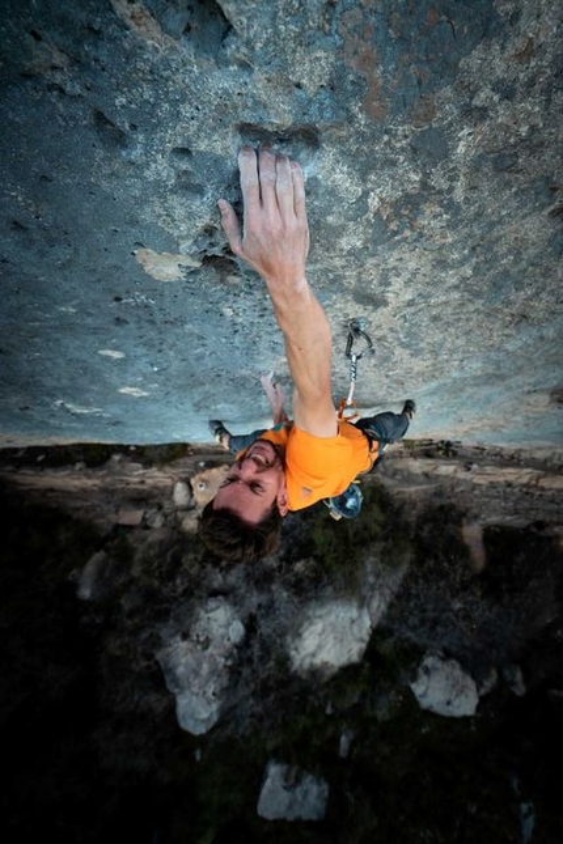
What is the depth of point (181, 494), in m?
4.93
